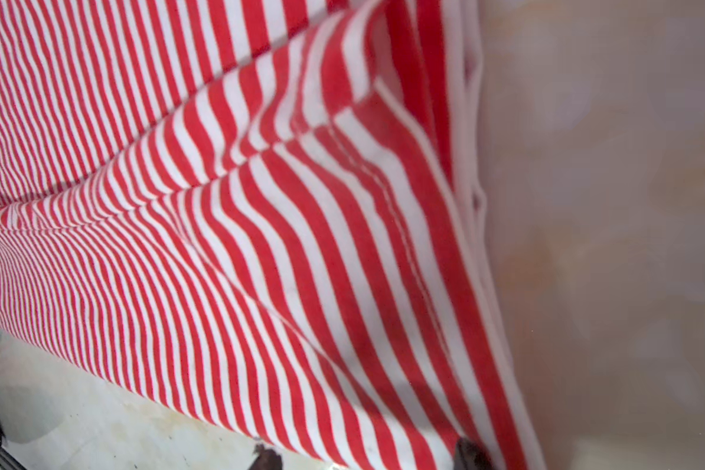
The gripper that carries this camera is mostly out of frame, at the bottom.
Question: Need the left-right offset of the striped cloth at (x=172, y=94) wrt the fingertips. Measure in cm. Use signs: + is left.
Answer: 5

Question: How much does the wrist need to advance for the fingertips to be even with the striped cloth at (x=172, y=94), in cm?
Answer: 6

